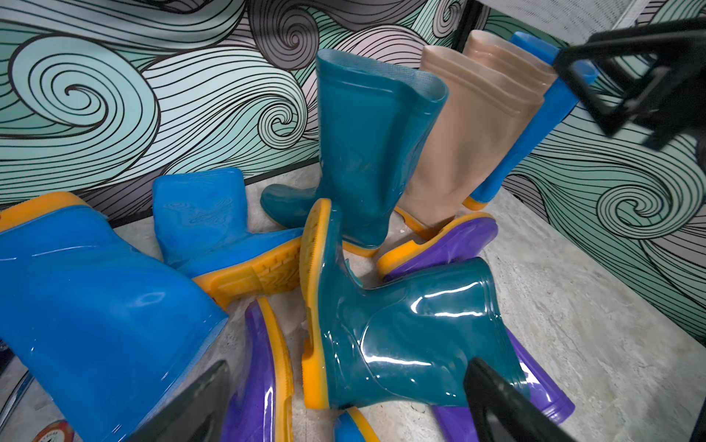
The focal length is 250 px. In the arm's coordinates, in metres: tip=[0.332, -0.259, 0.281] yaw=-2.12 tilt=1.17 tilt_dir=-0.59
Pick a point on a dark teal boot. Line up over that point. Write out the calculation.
Dark teal boot: pixel (393, 343)
Going straight down, the gripper lands at: (327, 423)
Offset right in the image ≈ 0.074 m
Offset up in the image ≈ 0.069 m
Image right, in the arm's axes = (cos(yaw), sin(yaw)) = (cos(-2.12), sin(-2.12)) = (-0.522, -0.853)
Image up, in the arm's axes = (-sin(yaw), cos(yaw)) = (0.853, -0.522)
Move = offset right * image right + offset up * image up = 0.074 * (-0.522, -0.853) + 0.069 * (0.853, -0.522) = (0.020, -0.099) m
New position = tip + move = (0.332, -0.259) + (0.020, -0.099) = (0.352, -0.358) m
Length of the move = sqrt(0.020^2 + (-0.099)^2) = 0.101 m
Lined up before the move (within 0.02 m)? 0.101 >= 0.02, so no
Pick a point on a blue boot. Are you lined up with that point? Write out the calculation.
Blue boot: pixel (236, 263)
Going straight down, the gripper lands at: (327, 423)
Offset right in the image ≈ -0.135 m
Offset up in the image ≈ 0.160 m
Image right, in the arm's axes = (cos(yaw), sin(yaw)) = (cos(-2.12), sin(-2.12)) = (-0.522, -0.853)
Image up, in the arm's axes = (-sin(yaw), cos(yaw)) = (0.853, -0.522)
Move = offset right * image right + offset up * image up = -0.135 * (-0.522, -0.853) + 0.160 * (0.853, -0.522) = (0.207, 0.032) m
New position = tip + move = (0.332, -0.259) + (0.207, 0.032) = (0.539, -0.227) m
Length of the move = sqrt(0.207^2 + 0.032^2) = 0.209 m
Lined up (within 0.02 m)? 0.209 >= 0.02, so no
